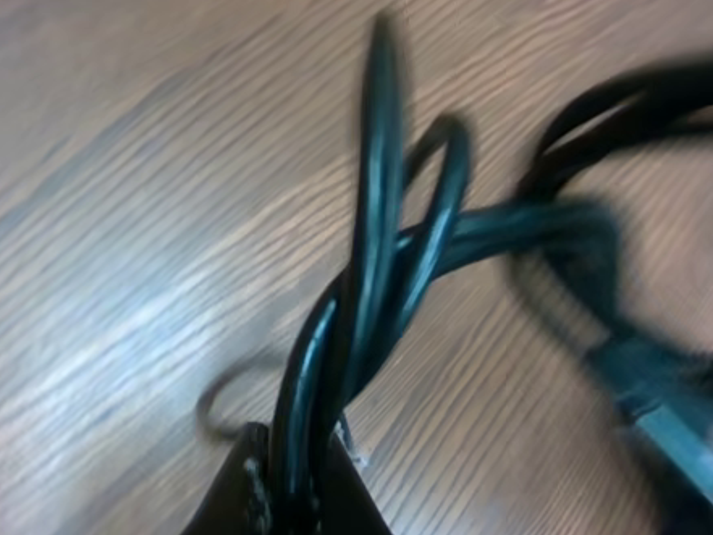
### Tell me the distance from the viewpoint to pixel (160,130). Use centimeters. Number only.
35.6

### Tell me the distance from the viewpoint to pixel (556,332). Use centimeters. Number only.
42.5

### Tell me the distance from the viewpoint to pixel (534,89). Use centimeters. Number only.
49.2

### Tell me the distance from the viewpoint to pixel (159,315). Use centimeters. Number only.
32.2

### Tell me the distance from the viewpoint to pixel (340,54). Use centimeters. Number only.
42.8

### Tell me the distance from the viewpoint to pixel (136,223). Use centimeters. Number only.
33.2

